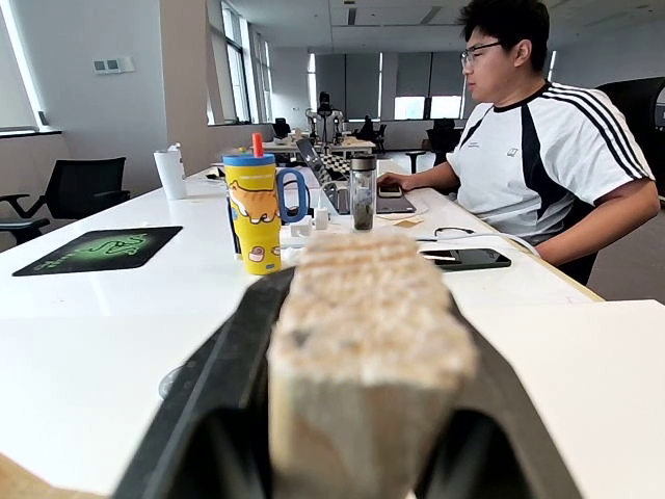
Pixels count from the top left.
estimated depth of the spot at (535, 126): 83 centimetres.
the spot at (62, 466) range from camera: 26 centimetres.
camera depth of the spot at (470, 36): 87 centimetres.
measured depth of the spot at (323, 447): 7 centimetres.
the spot at (601, 111) z distance from camera: 75 centimetres.
the spot at (272, 253)/the spot at (537, 69) closer to camera: The spot at (272, 253).
est. distance the spot at (535, 126) to the spot at (272, 253): 77 centimetres.
